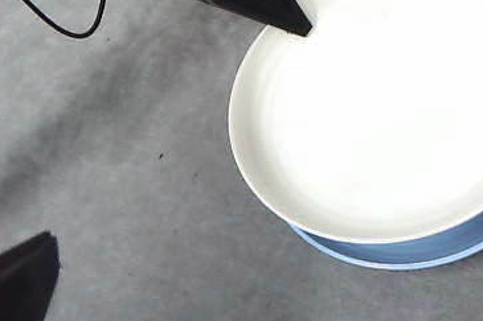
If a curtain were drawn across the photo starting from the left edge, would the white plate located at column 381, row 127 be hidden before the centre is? no
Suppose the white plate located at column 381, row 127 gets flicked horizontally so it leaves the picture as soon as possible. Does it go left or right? right
